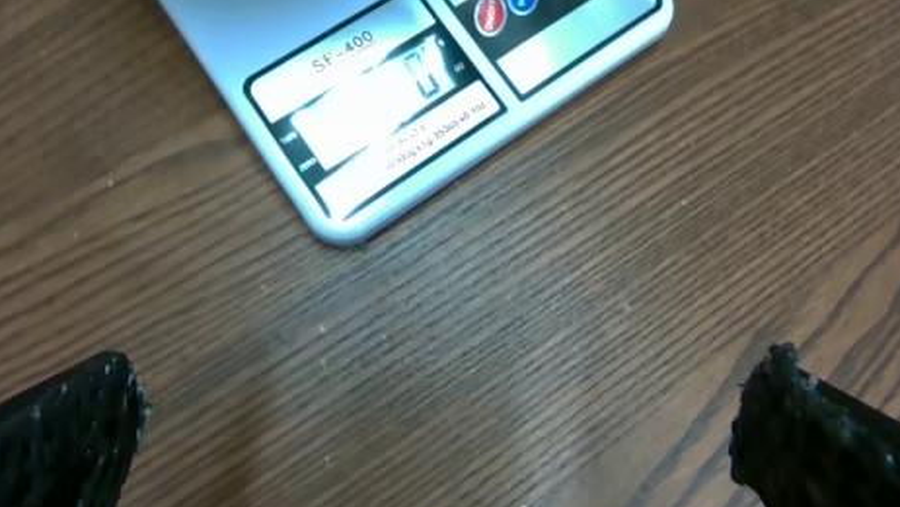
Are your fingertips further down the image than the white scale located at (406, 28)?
yes
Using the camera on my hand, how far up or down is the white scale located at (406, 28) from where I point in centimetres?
up: 2.0 centimeters
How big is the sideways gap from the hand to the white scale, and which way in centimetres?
left: 1.4 centimeters
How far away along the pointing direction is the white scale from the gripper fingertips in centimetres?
13.9 centimeters
